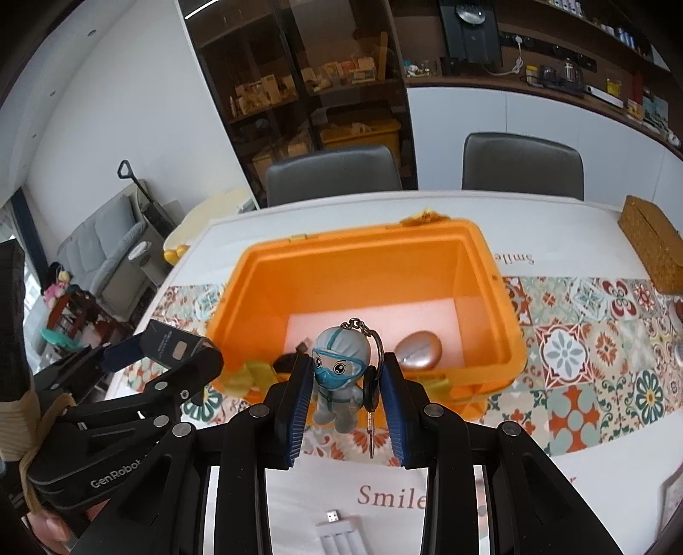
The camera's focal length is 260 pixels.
(1) closest to cam between the open orange box at (483, 252) and the masked-figure keychain at (340, 376)?
1) the masked-figure keychain 2) the open orange box
Solution: 1
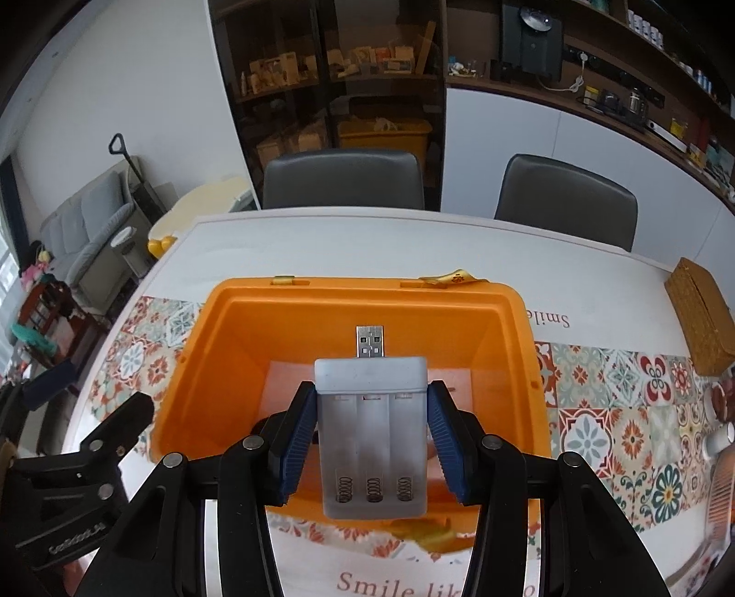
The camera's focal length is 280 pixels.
(2) closest to cam between the open orange bin at (515, 331) and the surface at (361, 101)?
1) the surface at (361, 101) 2) the open orange bin at (515, 331)
Solution: 2
